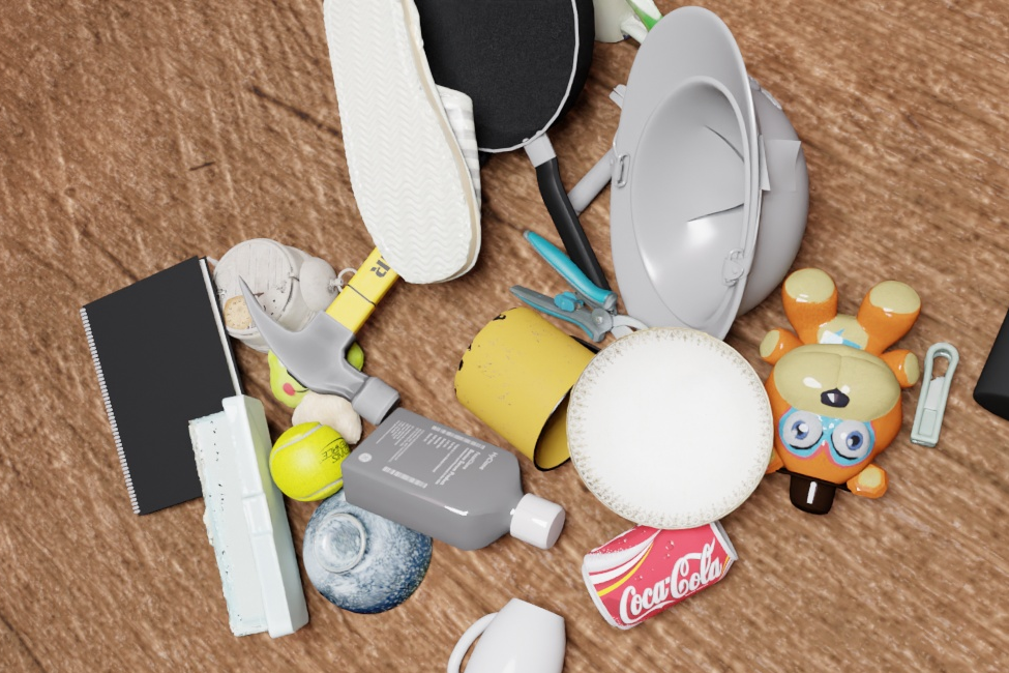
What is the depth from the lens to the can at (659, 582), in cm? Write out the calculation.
Edge pixels: (593, 600), (723, 529)
True span across the view ≈ 11.1 cm
Span in the image = √((723 − 593)² + (600 − 529)²) = 148 px
Focal length ≈ 950 px
Depth = focal length × true span / span in the image = 950 × 11.1 / 148 = 71.2 cm
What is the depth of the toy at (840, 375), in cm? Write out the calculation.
Edge pixels: (821, 269), (815, 514)
True span across the view ≈ 17.8 cm
Span in the image = √((821 − 815)² + (514 − 269)²) = 245 px
Depth = focal length × true span / span in the image = 950 × 17.8 / 245 = 69.0 cm
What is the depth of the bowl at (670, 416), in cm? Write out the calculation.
Edge pixels: (566, 428), (774, 428)
True span across the view ≈ 15.2 cm
Span in the image = 774 − 566 = 208 px
Depth = focal length × true span / span in the image = 950 × 15.2 / 208 = 69.4 cm
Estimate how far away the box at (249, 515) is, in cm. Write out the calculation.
Edge pixels: (226, 397), (278, 637)
True span across the view ≈ 20.8 cm
Span in the image = √((278 − 226)² + (637 − 397)²) = 246 px
Depth = focal length × true span / span in the image = 950 × 20.8 / 246 = 80.3 cm
